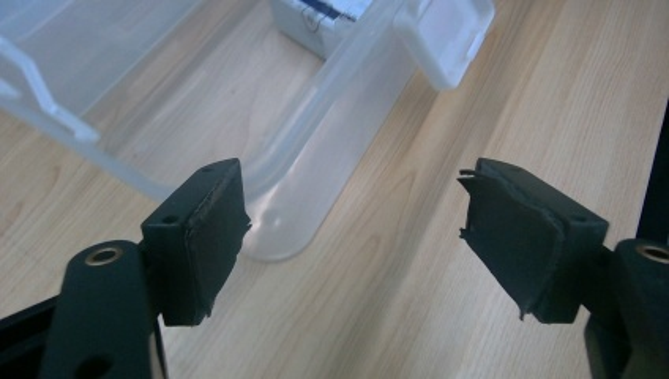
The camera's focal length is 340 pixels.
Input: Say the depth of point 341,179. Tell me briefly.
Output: The depth is 22.1 cm.
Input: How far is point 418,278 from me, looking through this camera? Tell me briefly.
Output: The camera is 19.0 cm from point 418,278.
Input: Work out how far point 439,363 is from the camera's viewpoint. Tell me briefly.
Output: 17.2 cm.
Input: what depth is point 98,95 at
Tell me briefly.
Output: Estimated at 27.4 cm.
